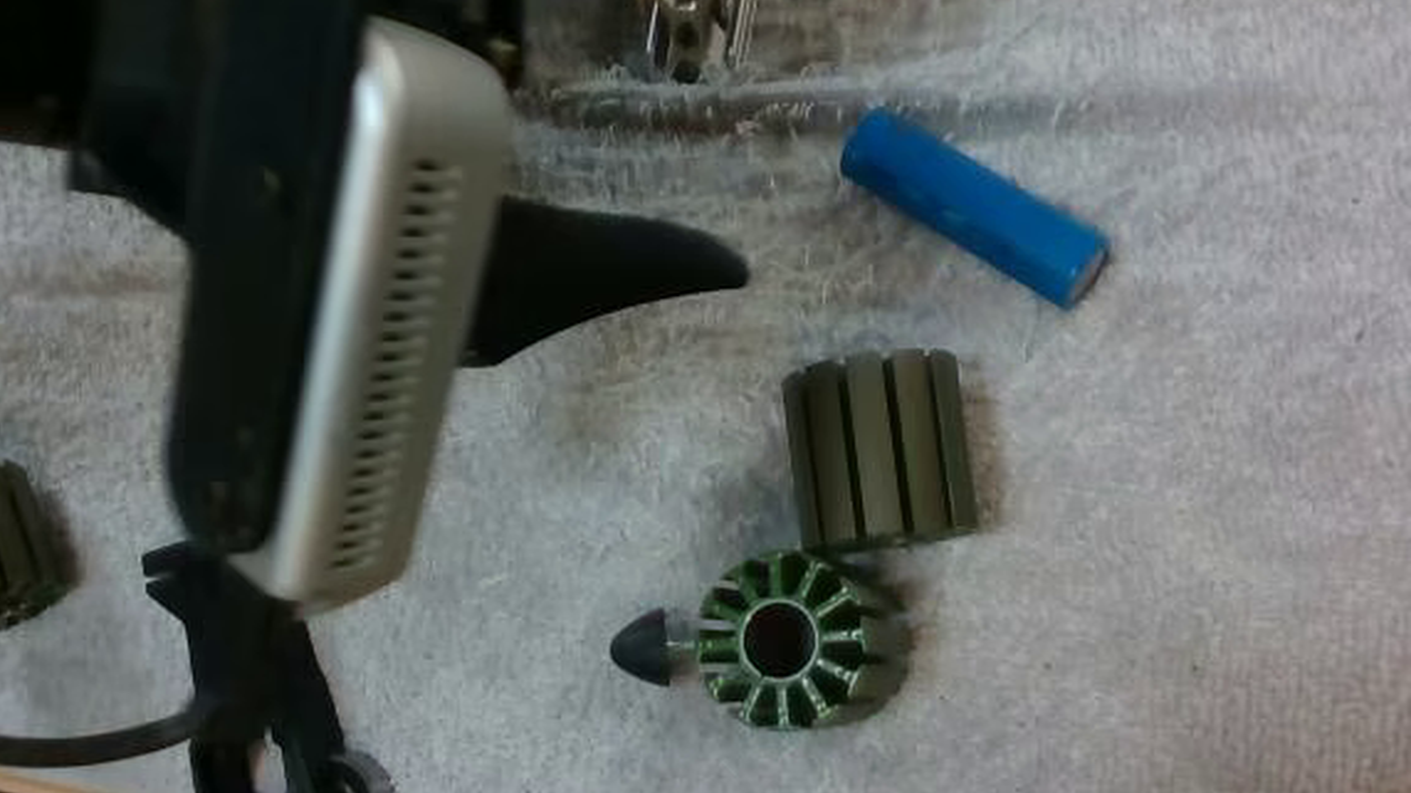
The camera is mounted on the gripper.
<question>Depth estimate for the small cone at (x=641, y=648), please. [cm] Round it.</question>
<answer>It's 37 centimeters away.</answer>
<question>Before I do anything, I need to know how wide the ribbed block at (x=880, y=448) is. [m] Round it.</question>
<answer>I'd put it at 0.04 meters.</answer>
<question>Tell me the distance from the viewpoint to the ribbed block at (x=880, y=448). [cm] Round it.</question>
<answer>33 centimeters.</answer>
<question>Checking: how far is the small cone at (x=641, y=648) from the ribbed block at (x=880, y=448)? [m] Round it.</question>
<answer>Looks like 0.08 meters.</answer>
